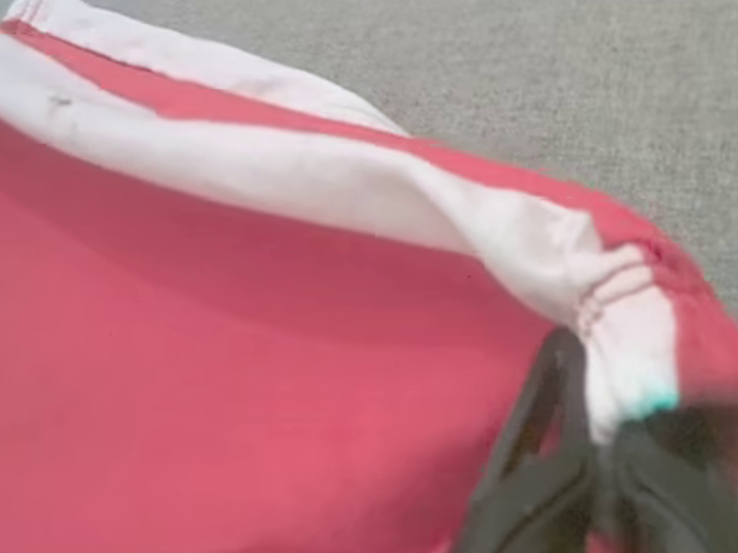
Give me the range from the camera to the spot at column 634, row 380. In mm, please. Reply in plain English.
The spot at column 634, row 380 lies at roughly 84 millimeters from the camera.
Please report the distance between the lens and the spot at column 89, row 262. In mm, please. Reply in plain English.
Looking through the camera, the spot at column 89, row 262 is about 194 millimeters away.
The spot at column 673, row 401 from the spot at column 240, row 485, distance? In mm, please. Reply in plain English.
The spot at column 673, row 401 and the spot at column 240, row 485 are 83 millimeters apart.
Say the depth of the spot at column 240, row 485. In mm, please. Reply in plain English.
Seen from the camera, the spot at column 240, row 485 lies at a depth of 144 millimeters.
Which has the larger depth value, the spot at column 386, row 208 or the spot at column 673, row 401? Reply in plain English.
Between the spot at column 386, row 208 and the spot at column 673, row 401, the object deeper in the scene is the spot at column 386, row 208.
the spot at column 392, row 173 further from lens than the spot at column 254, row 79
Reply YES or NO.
NO
